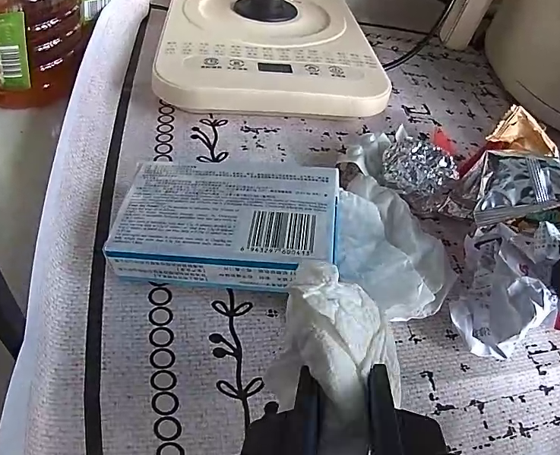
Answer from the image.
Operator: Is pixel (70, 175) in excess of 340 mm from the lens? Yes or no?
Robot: No.
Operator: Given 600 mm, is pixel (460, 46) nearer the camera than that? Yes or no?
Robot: Yes.
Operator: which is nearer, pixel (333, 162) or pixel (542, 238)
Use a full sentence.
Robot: Comparing pixel (333, 162) with pixel (542, 238), the nearer to the camera is pixel (542, 238).
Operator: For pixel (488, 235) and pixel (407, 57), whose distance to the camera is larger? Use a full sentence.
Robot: Between pixel (488, 235) and pixel (407, 57), the object deeper in the scene is pixel (407, 57).
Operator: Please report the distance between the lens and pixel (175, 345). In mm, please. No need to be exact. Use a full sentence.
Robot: The camera is separated from pixel (175, 345) by 198 mm.
